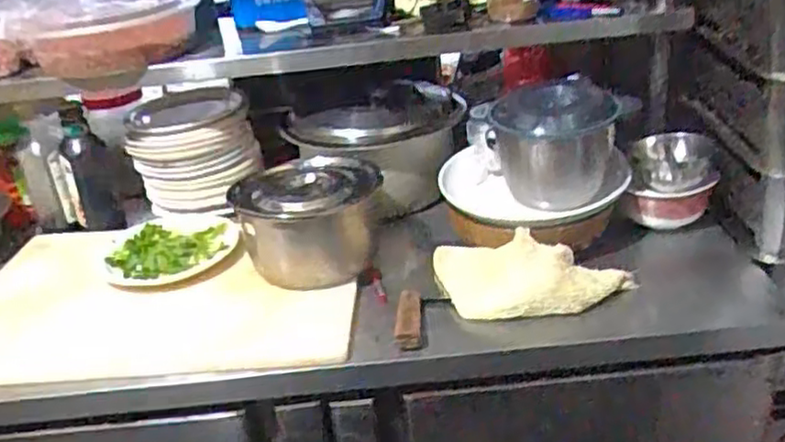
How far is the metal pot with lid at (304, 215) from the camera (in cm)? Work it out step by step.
Opposite edges: (226, 199), (382, 199)
True size ~ 23.8 cm
Size in the image = 382 - 226 = 156 px
Focal length ~ 720 px
Depth = focal length * true size / size in the image = 720 * 23.8 / 156 = 109.8 cm
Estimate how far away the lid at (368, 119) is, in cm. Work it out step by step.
Opposite edges: (295, 140), (459, 94)
True size ~ 30.2 cm
Size in the image = sqrt((459 - 295)**2 + (140 - 94)**2) = 170 px
Depth = focal length * true size / size in the image = 720 * 30.2 / 170 = 127.9 cm
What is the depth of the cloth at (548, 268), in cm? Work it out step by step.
Opposite edges: (439, 288), (631, 272)
True size ~ 26.1 cm
Size in the image = sqrt((631 - 439)**2 + (288 - 272)**2) = 193 px
Depth = focal length * true size / size in the image = 720 * 26.1 / 193 = 97.4 cm
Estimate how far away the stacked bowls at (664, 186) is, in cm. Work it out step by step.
Opposite edges: (631, 180), (719, 180)
True size ~ 13.5 cm
Size in the image = 719 - 631 = 88 px
Depth = focal length * true size / size in the image = 720 * 13.5 / 88 = 110.5 cm
